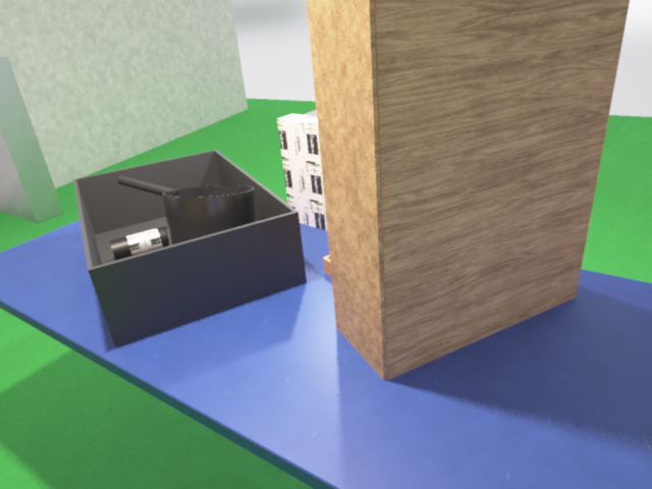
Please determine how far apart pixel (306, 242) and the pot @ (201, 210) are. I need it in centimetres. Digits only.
32.1
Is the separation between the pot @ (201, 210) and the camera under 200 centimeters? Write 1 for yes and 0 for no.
1
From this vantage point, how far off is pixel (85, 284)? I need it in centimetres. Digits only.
113.4
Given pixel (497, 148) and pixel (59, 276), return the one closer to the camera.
pixel (497, 148)
